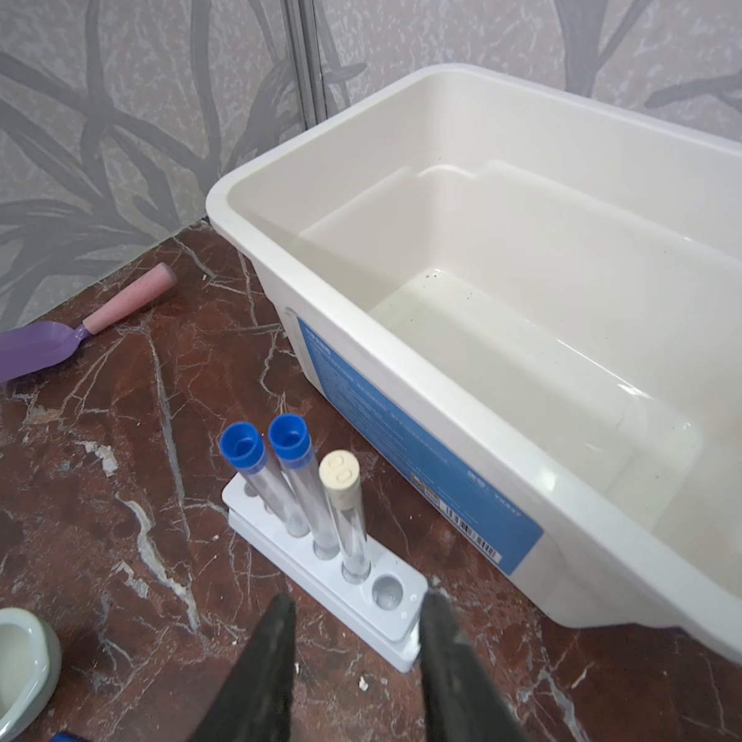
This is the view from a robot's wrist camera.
**Question:** Would the test x < width / 2 evaluate to true for the white bin near column 629, row 326?
**Answer:** no

**Question:** Where should a robot be, right or left of the white bin near column 629, row 326, to push it away from the side edge of the picture it's nearest?
**Answer:** right

